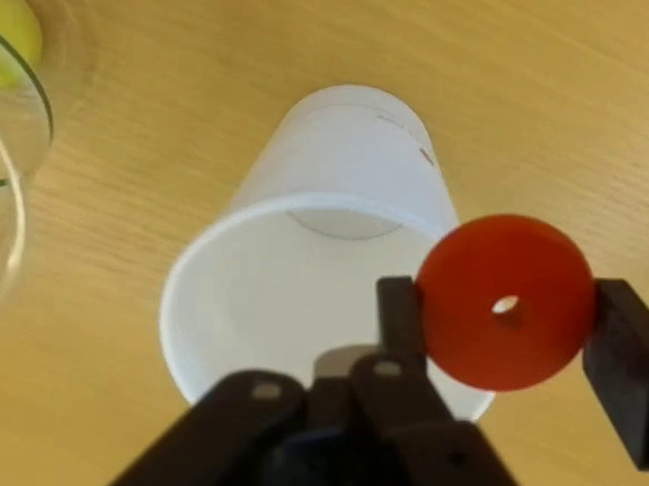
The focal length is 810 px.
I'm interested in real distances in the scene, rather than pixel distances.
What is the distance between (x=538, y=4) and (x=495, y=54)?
2.2 cm

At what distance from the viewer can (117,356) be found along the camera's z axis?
364 millimetres

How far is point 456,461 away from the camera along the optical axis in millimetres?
96

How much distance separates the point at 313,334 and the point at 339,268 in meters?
0.037

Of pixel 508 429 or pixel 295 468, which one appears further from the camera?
pixel 508 429

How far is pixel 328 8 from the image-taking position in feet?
0.891

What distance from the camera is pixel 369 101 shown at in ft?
0.887

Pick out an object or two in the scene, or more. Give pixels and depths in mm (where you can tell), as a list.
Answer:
- orange block (504,263): 158 mm
- white cup (349,160): 208 mm
- yellow block (3,17)

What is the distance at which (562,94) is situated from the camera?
28.1 cm

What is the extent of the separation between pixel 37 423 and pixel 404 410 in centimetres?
31.9

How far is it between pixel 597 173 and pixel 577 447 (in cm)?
14.5

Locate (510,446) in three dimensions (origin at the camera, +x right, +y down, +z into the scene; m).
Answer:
(0.087, 0.095, 0.377)

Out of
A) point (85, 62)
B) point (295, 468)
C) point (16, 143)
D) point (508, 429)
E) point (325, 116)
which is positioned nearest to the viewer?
point (295, 468)

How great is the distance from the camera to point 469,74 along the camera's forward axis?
28.0 centimetres

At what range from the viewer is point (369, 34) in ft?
0.904

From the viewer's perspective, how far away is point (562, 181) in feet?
0.986

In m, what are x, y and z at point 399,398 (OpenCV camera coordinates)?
(0.011, 0.023, 0.118)

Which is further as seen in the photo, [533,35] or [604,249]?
[604,249]
